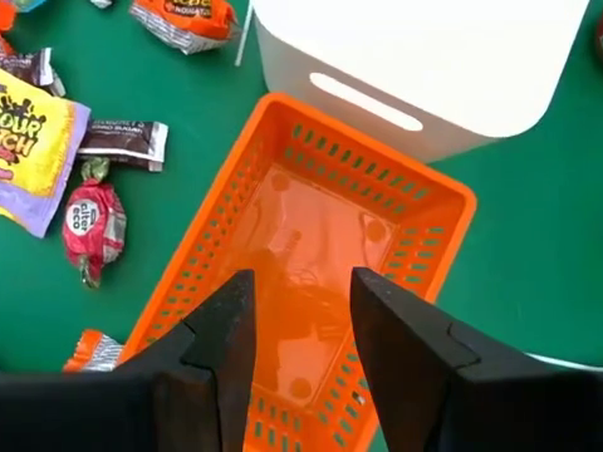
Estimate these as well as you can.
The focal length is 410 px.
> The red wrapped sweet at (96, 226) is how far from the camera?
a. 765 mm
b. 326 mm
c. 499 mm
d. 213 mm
d. 213 mm
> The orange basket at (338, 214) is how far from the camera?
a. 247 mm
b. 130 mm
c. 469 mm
a. 247 mm
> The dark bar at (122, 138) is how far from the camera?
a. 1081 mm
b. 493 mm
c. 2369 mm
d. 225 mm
d. 225 mm
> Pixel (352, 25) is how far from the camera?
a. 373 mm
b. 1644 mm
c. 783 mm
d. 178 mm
d. 178 mm
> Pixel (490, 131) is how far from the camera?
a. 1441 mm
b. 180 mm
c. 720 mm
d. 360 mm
b. 180 mm
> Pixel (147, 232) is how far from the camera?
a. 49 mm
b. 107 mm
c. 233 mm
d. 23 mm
c. 233 mm
